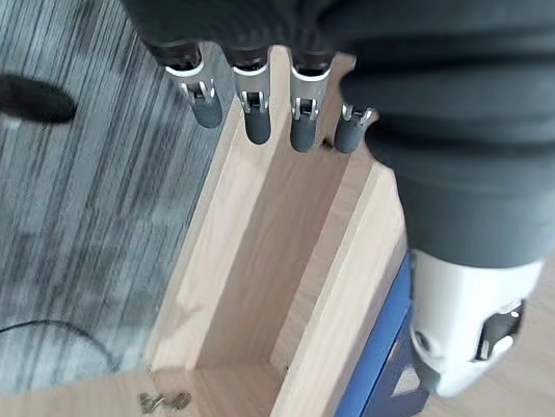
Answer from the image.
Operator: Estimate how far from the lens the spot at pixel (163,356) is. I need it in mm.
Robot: 707
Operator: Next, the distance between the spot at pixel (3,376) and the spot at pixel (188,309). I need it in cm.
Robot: 35.6
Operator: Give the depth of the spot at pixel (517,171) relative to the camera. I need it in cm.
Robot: 4.9
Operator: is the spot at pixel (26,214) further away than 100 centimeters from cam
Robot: No
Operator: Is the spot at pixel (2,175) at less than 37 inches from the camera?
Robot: Yes
